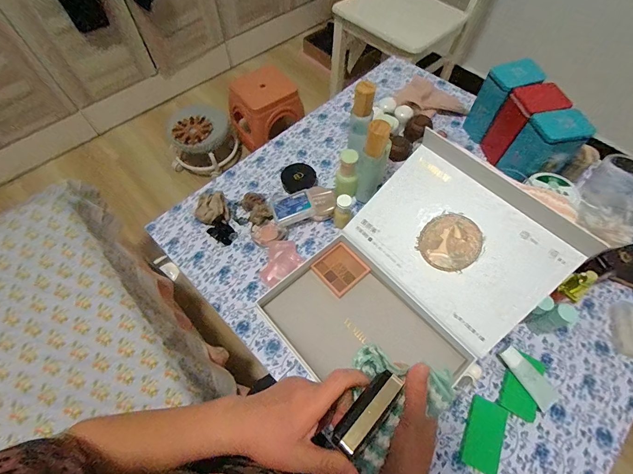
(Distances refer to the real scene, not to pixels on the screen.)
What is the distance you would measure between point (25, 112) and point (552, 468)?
178.8 cm

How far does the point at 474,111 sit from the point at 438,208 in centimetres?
32.8

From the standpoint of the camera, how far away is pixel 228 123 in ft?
4.197

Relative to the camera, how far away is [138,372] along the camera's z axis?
0.525m

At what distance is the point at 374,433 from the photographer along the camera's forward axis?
272 millimetres

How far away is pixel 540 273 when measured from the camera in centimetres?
44.6

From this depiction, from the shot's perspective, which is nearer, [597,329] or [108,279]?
[597,329]

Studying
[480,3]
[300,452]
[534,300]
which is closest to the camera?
[300,452]

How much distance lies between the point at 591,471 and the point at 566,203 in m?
0.374

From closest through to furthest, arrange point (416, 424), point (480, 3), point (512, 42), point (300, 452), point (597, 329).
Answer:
point (300, 452) < point (416, 424) < point (597, 329) < point (480, 3) < point (512, 42)

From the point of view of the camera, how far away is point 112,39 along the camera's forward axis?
1.237 metres

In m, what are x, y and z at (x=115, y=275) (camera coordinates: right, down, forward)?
(-0.409, 0.079, 0.621)

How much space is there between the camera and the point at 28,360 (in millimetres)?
513

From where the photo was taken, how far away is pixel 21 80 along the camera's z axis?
1.088m

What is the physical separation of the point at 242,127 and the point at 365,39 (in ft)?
2.223

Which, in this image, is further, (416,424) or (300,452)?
(416,424)

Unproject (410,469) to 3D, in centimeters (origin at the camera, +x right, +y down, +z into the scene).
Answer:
(8.0, 20.1, 26.6)

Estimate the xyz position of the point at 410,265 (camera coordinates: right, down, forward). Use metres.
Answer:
(0.149, 0.047, 0.505)

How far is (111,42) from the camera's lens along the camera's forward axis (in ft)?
4.067

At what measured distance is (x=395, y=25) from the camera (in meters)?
1.383

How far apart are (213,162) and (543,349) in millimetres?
1226

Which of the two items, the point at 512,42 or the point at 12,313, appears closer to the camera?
the point at 12,313

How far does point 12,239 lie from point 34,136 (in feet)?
2.981
